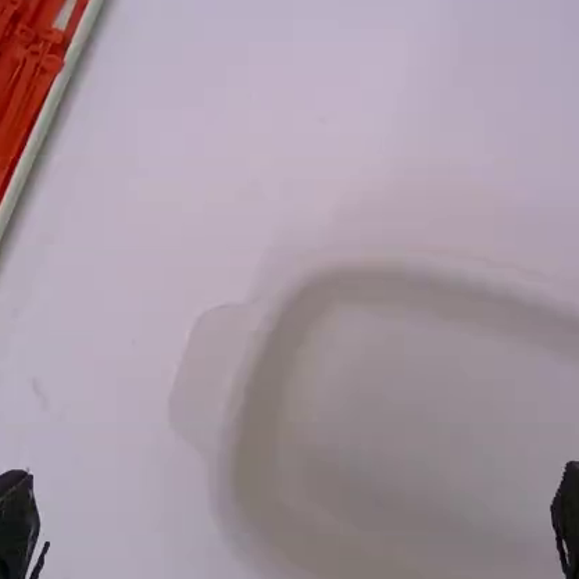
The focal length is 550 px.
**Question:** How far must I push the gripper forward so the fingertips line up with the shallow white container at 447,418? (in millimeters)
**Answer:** 130

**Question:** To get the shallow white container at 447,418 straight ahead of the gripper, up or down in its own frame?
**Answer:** down

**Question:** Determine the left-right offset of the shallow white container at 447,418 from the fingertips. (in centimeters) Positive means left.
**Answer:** -6.8

